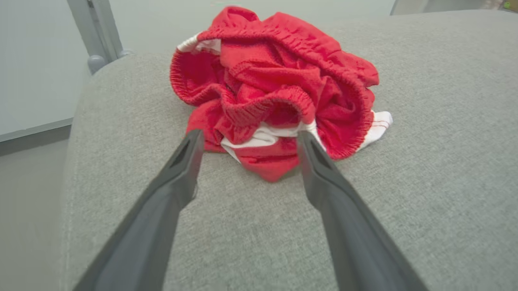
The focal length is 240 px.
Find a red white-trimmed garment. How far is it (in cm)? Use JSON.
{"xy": [272, 82], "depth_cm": 16.5}
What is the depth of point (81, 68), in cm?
57.0
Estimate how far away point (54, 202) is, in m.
0.524
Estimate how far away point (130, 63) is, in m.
0.320
